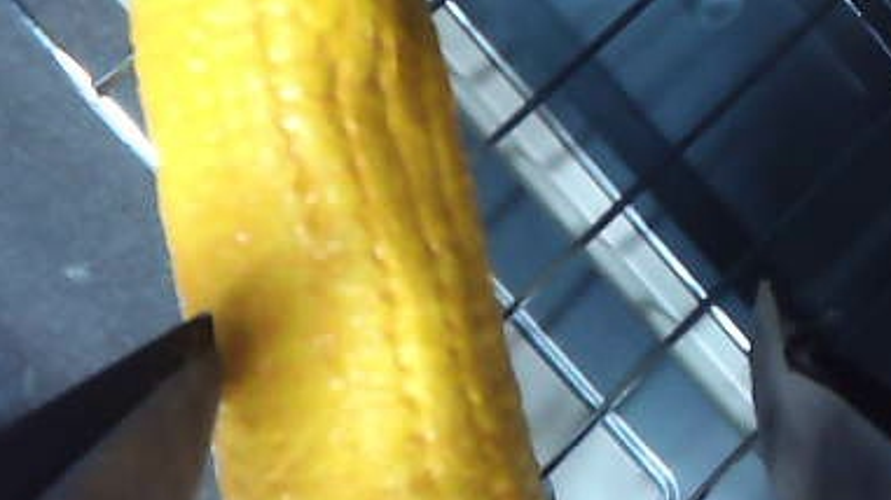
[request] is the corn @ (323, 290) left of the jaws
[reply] Yes
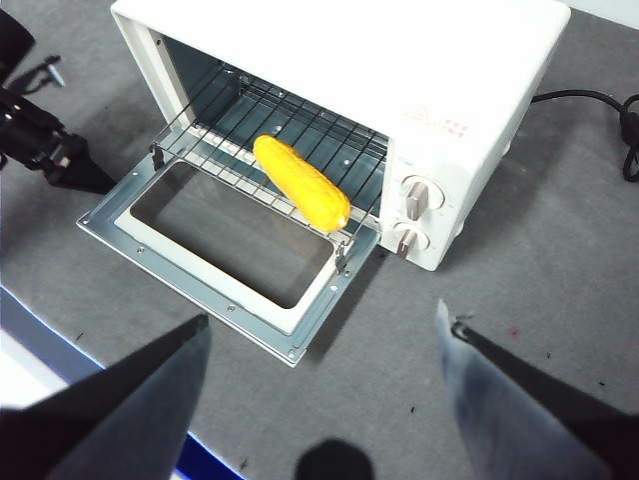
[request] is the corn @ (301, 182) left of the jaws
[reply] Yes
